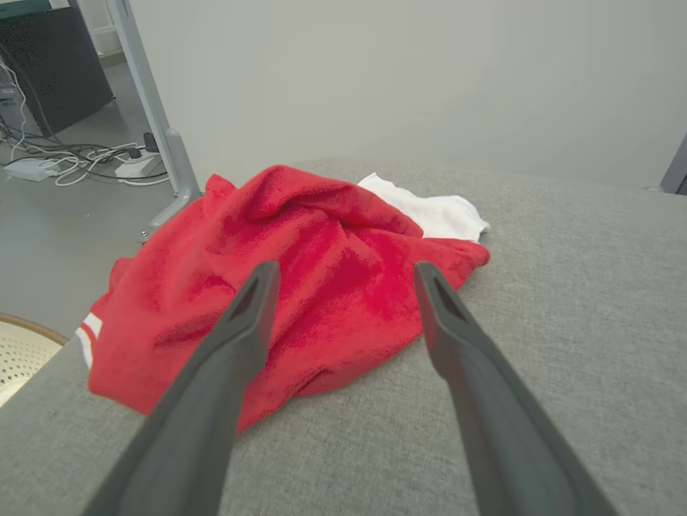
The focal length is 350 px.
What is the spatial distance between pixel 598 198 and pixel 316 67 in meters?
0.507

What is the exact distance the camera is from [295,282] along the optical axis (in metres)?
0.171

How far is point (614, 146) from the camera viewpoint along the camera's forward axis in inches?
20.15

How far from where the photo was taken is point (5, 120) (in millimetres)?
1354

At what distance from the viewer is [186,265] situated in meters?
0.157

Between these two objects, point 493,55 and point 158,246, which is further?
point 493,55

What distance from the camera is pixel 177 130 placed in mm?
817

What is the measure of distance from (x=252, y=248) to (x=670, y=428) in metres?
0.199

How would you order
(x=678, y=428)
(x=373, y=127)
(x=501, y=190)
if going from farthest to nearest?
(x=373, y=127) → (x=501, y=190) → (x=678, y=428)

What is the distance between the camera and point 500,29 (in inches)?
18.72

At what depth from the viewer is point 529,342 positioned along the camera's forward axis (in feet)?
0.582

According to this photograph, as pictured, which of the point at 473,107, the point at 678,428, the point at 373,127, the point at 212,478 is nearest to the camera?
the point at 212,478

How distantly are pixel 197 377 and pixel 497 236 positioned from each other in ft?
0.755

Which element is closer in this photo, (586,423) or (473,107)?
(586,423)

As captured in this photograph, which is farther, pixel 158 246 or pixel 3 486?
pixel 158 246

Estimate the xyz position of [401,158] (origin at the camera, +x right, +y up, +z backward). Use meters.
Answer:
(0.110, 0.190, -0.657)

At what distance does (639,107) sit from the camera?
0.468m

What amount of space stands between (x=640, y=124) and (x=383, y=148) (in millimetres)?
405

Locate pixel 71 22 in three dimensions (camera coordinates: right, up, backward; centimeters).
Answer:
(-117.7, 101.8, -145.6)

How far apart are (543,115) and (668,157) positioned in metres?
0.196

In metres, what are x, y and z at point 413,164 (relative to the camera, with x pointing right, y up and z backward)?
(0.076, 0.102, -0.377)

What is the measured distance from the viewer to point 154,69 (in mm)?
732

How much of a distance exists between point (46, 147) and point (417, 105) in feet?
4.836
